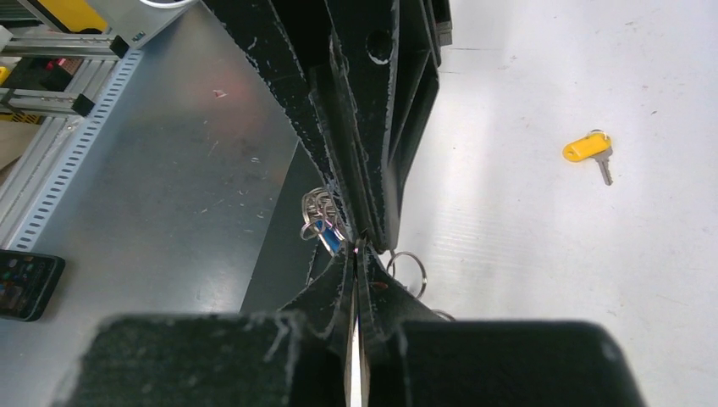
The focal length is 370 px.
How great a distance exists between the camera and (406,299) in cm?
8.9

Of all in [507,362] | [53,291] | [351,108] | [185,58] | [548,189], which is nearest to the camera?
[507,362]

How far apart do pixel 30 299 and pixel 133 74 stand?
1.199ft

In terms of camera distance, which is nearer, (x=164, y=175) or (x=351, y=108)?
(x=351, y=108)

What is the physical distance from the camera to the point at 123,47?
24.17 inches

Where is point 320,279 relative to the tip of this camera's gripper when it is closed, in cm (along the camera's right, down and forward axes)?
(-1.0, 0.3, -4.7)

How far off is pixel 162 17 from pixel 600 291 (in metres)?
0.72

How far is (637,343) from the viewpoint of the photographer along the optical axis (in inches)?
12.24

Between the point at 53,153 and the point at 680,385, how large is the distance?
809 mm

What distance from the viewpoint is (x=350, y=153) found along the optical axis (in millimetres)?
129

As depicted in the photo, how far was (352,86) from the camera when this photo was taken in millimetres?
111

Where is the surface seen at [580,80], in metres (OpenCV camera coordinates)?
(0.260, -0.149, 0.427)

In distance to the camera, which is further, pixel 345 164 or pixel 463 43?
pixel 463 43

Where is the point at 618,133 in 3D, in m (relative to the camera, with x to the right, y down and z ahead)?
(0.279, -0.079, 0.391)

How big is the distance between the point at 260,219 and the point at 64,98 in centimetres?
41.1

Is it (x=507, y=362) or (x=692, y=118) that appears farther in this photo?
(x=692, y=118)

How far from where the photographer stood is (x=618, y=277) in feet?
1.10

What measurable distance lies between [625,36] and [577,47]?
55 millimetres

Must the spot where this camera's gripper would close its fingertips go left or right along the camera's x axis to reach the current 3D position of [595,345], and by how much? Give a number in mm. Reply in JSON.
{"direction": "right", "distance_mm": 22}

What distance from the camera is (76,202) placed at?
1.662ft

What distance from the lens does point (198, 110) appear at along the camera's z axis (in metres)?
0.53

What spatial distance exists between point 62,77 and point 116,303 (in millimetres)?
452

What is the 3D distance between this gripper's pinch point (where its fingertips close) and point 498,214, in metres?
0.27

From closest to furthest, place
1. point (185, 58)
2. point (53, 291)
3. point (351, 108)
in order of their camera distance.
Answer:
1. point (351, 108)
2. point (53, 291)
3. point (185, 58)

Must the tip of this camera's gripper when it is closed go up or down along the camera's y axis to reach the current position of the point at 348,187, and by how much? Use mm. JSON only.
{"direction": "up", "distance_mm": 25}

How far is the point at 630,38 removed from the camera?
1.440 feet

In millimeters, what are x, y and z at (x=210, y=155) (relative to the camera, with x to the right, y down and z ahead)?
(-201, -69, 491)
